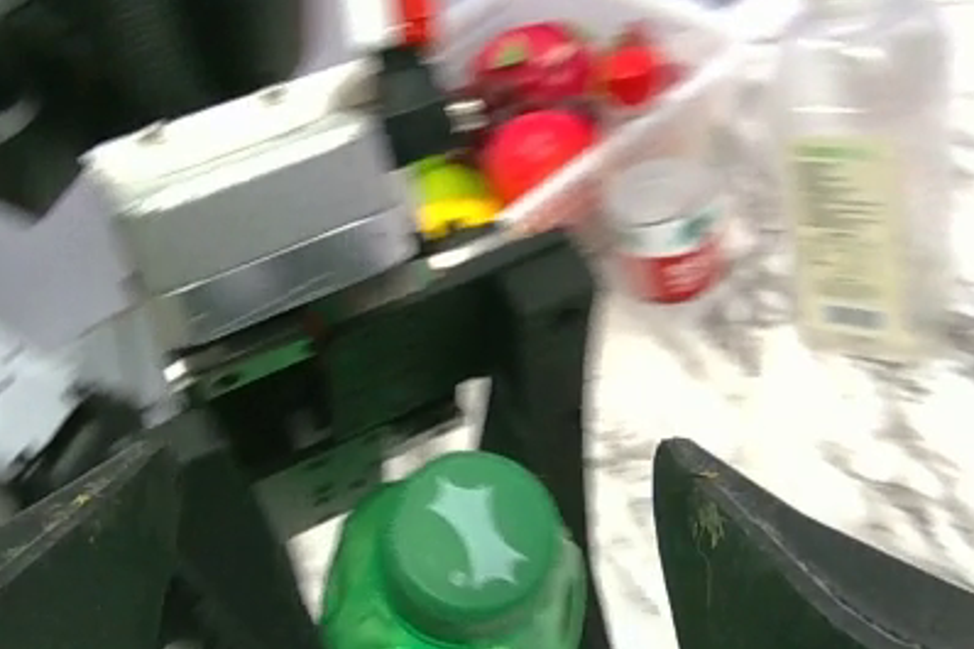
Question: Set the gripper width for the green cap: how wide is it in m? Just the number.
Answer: 0.026

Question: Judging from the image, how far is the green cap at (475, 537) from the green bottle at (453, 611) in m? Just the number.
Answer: 0.012

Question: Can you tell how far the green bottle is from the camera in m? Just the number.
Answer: 0.152

